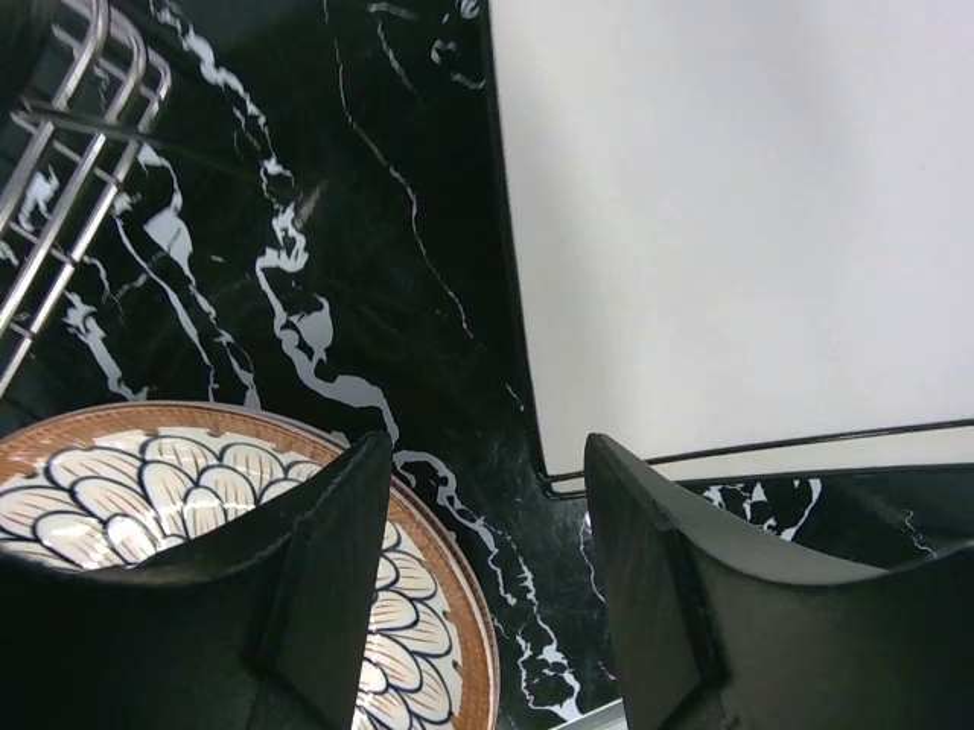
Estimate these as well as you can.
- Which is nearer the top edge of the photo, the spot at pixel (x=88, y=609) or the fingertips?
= the fingertips
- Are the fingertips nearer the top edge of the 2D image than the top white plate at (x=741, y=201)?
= no
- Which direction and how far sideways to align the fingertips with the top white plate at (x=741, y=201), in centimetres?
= right 8.0
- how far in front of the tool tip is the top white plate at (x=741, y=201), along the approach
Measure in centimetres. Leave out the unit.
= 7.9
